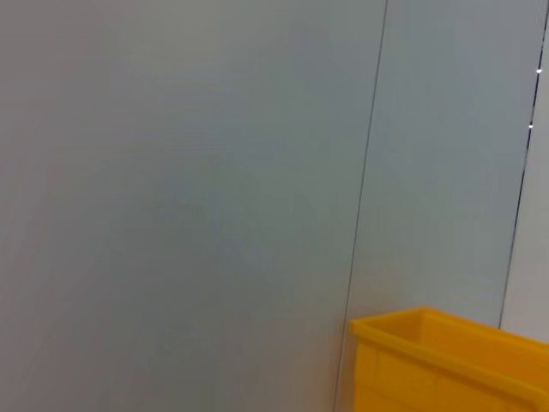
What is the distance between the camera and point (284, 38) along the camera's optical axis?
1.440 ft

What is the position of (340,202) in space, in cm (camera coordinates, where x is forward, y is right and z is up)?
(51.4, 7.1, 0.6)

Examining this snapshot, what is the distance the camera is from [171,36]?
1.212ft

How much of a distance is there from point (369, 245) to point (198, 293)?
219mm

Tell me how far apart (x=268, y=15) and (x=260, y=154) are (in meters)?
0.112

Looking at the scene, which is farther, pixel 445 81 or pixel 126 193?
pixel 445 81

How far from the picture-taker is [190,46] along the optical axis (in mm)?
380

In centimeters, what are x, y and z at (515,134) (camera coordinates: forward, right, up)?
(77.2, 36.0, 10.8)

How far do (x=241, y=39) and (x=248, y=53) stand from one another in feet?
0.041

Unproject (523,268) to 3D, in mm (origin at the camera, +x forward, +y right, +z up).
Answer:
(810, 391, -92)

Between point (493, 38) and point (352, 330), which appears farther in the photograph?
point (493, 38)

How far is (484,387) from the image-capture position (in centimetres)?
42.3

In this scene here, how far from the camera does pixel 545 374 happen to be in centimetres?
51.2

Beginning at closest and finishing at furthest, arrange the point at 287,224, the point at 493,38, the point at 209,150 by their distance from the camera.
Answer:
the point at 209,150 → the point at 287,224 → the point at 493,38

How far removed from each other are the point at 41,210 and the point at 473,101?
54.4 cm

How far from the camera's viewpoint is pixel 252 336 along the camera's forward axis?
45.3 cm

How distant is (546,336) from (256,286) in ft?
1.826

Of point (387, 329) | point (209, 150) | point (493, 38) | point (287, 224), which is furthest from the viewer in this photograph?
point (493, 38)

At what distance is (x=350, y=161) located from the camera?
1.697 feet

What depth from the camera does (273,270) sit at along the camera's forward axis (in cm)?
46.0

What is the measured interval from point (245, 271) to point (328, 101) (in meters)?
0.176

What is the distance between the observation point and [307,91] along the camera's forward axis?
46.4 cm

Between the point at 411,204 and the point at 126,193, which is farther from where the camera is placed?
the point at 411,204
